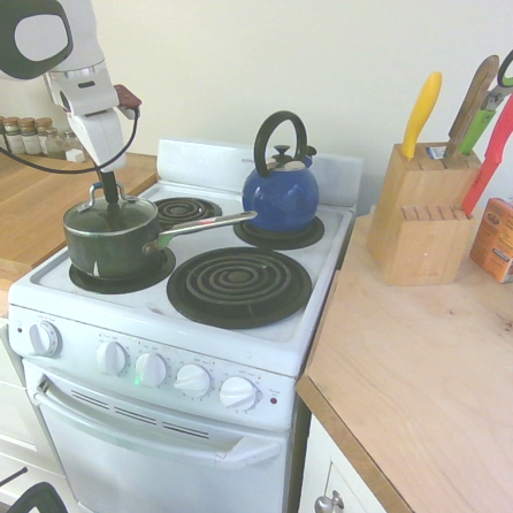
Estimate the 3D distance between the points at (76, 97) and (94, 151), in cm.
6.8
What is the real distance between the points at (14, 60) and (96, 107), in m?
0.105
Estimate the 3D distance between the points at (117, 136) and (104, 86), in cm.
6.3
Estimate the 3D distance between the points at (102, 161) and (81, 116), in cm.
6.1
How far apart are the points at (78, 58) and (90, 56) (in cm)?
1.6
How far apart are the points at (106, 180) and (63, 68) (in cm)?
17.3
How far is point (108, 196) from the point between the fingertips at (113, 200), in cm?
1.9
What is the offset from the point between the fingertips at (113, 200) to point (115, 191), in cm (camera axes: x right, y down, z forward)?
0.9, -1.2, -1.8
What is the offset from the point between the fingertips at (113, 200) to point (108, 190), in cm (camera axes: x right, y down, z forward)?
0.0, -1.2, -2.6
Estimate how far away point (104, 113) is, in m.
0.583
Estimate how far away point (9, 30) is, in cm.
47.3
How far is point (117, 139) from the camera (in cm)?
59.5
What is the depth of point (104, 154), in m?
0.596
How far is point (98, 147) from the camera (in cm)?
58.8
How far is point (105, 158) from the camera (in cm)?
59.8
